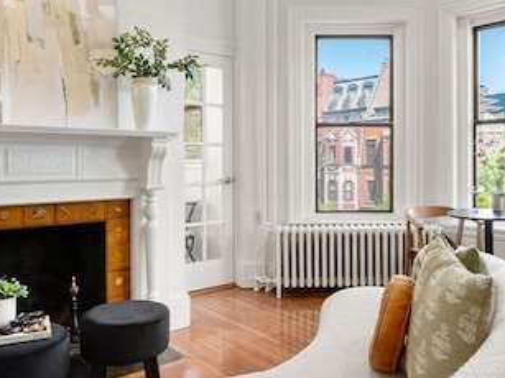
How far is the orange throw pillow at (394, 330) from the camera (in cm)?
171.7
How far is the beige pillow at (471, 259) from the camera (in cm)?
177.3
